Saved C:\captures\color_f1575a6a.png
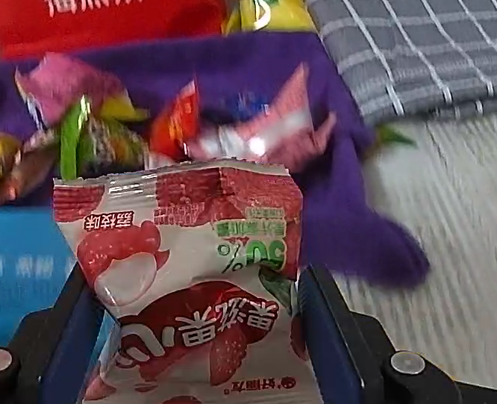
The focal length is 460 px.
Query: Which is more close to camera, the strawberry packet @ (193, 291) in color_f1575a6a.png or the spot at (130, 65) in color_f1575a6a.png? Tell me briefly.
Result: The strawberry packet @ (193, 291) in color_f1575a6a.png sits closer.
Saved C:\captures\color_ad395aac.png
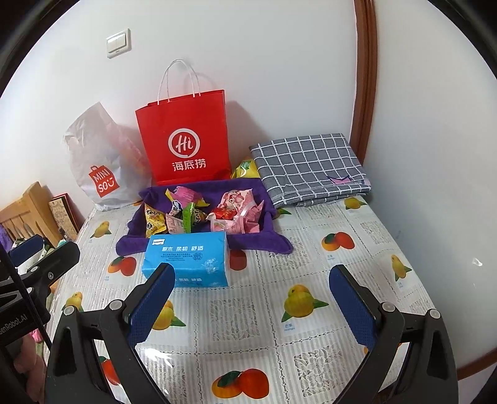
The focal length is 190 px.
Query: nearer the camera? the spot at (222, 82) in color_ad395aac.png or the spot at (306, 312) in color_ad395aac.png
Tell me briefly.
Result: Going with the spot at (306, 312) in color_ad395aac.png.
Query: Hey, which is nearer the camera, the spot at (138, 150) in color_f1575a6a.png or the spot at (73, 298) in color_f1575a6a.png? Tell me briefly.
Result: That would be the spot at (73, 298) in color_f1575a6a.png.
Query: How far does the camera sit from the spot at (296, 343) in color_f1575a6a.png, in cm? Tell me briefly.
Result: Its depth is about 11.3 centimeters.
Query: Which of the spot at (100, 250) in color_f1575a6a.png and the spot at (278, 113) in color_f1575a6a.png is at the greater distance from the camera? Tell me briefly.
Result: It would be the spot at (278, 113) in color_f1575a6a.png.
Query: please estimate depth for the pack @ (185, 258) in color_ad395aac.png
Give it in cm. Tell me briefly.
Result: It's 30.1 centimeters away.
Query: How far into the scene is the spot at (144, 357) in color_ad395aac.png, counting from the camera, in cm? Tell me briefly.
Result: Depth: 20.7 centimeters.
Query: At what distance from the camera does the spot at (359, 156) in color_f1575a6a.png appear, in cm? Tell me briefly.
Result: Depth: 29.6 centimeters.
